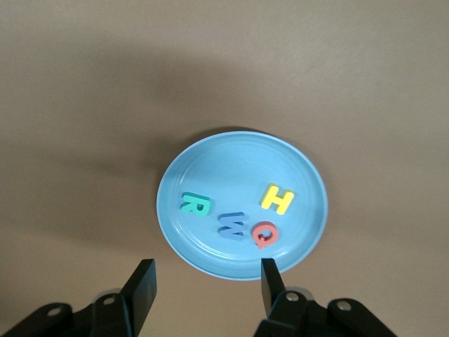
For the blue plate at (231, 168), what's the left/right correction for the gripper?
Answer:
0.8 inches right.
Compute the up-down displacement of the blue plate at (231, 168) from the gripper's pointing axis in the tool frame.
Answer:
Offset is 1.7 inches up.
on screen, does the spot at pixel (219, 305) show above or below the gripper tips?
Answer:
In the image, the spot at pixel (219, 305) is below the gripper tips.
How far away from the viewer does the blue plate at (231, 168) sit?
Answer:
That's 12.5 inches.
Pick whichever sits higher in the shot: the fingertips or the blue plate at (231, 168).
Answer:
In the shot, the blue plate at (231, 168) appears higher than the fingertips.
